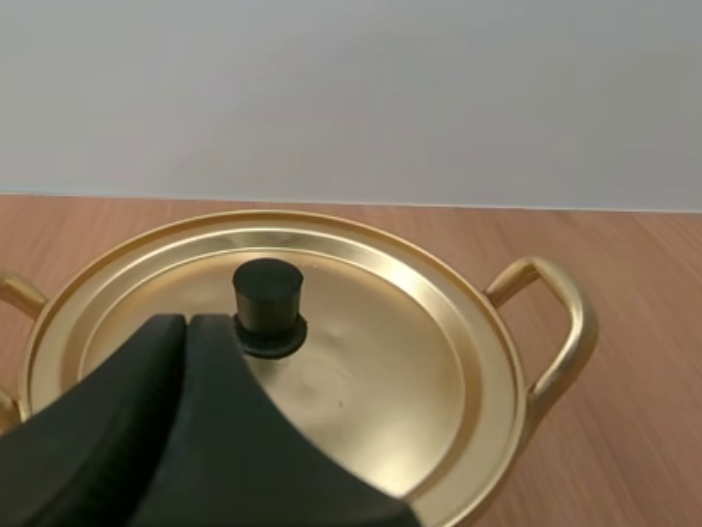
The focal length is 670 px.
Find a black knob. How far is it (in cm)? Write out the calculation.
Location: (271, 328)
Edges: (268, 258), (272, 358)
Size in the image = sqrt((272 - 268)^2 + (358 - 258)^2) = 100 px
Physical size ≈ 3.3 cm
Depth = focal length * physical size / size in the image = 670 * 3.3 / 100 = 22.1 cm
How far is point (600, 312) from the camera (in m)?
0.355
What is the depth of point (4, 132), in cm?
43.0
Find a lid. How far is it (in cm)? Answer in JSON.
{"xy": [404, 381], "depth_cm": 21.6}
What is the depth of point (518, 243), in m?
0.412
